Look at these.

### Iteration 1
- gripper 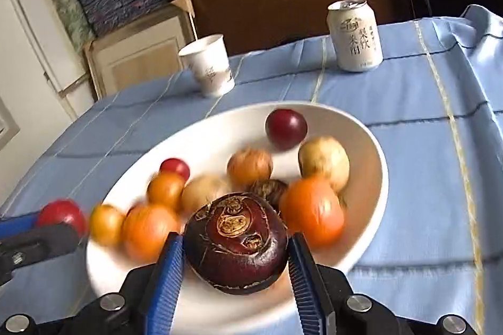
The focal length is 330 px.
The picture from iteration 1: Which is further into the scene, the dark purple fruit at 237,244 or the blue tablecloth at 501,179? the blue tablecloth

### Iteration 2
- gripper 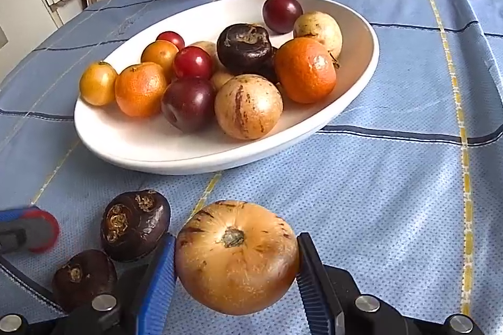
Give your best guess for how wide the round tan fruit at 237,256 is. 4.4 centimeters
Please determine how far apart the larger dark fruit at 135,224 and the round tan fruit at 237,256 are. 8.9 centimeters
